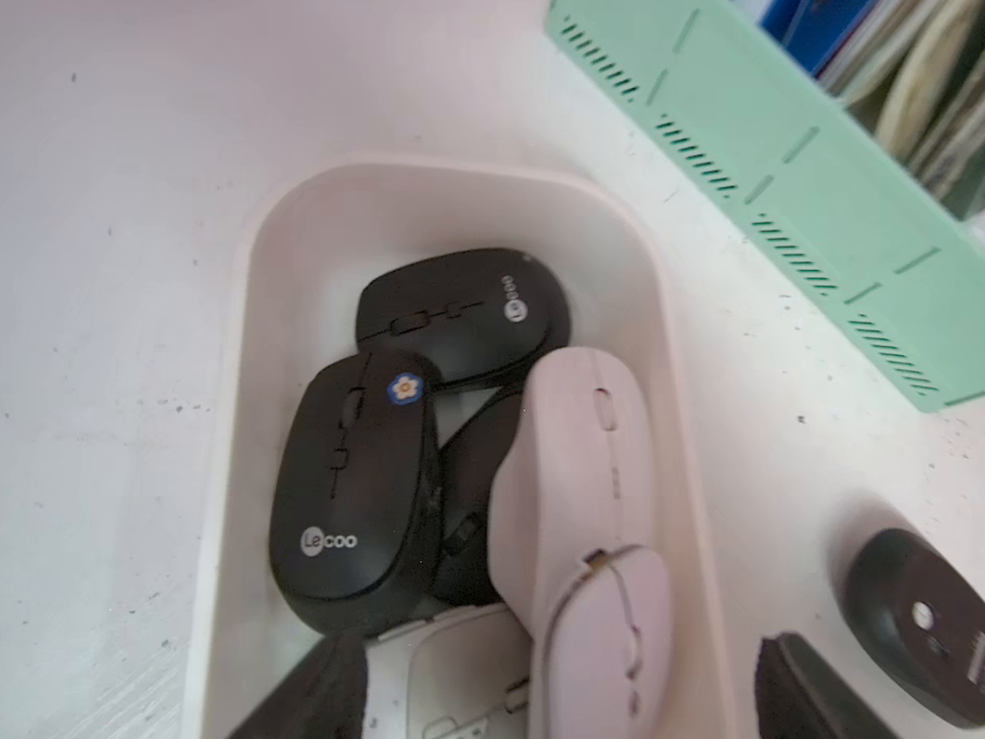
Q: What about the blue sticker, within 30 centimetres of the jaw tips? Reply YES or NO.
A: YES
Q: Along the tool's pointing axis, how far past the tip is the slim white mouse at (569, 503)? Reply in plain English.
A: The slim white mouse at (569, 503) is 8.5 centimetres ahead.
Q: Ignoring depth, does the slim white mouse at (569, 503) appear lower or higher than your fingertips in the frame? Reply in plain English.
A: The slim white mouse at (569, 503) is higher in the frame.
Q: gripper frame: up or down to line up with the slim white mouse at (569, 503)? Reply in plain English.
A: In the gripper frame, the vertical direction toward the slim white mouse at (569, 503) is down.
